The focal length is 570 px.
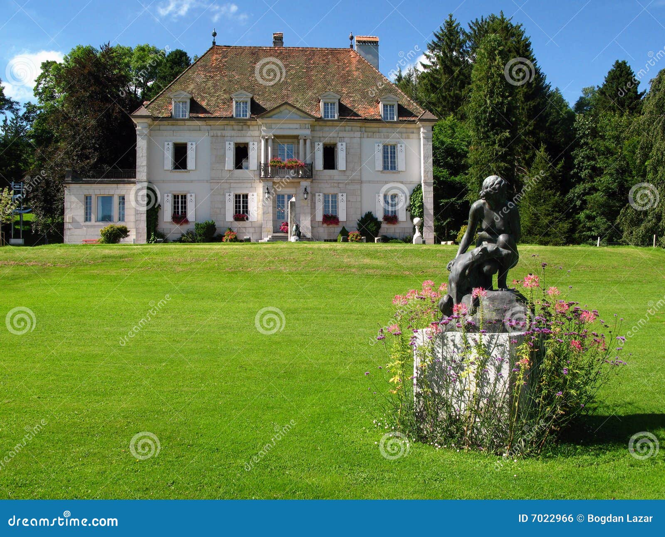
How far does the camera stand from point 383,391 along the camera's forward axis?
345 inches

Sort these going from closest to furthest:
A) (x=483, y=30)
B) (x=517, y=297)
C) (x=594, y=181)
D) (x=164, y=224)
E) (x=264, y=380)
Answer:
(x=517, y=297) → (x=264, y=380) → (x=164, y=224) → (x=594, y=181) → (x=483, y=30)

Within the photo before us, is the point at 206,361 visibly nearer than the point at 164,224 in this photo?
Yes

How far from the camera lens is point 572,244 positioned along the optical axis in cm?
3884

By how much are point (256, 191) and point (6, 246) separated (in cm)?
1380

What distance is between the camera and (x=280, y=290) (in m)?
18.6

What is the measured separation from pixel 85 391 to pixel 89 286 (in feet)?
38.4

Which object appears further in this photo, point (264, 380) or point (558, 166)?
point (558, 166)

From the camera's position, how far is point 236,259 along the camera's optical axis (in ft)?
75.7

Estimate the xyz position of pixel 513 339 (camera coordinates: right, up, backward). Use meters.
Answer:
(1.97, -0.77, -6.18)

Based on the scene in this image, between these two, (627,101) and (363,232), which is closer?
(363,232)

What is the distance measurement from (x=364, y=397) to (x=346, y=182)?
27.9 meters

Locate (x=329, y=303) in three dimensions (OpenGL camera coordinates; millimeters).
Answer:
(-80, -1041, -16781)

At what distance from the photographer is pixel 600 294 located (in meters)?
18.7

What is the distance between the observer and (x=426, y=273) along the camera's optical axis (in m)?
21.4

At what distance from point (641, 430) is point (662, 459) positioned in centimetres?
86

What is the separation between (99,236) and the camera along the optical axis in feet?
113

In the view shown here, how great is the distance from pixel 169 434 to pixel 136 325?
7.41 m

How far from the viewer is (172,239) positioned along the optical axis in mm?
34219

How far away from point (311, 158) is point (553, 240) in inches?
654

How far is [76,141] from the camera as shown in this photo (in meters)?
39.1

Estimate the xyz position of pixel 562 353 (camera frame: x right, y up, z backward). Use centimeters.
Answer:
(264, -98, -656)

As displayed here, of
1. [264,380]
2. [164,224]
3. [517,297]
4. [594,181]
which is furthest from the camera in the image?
[594,181]
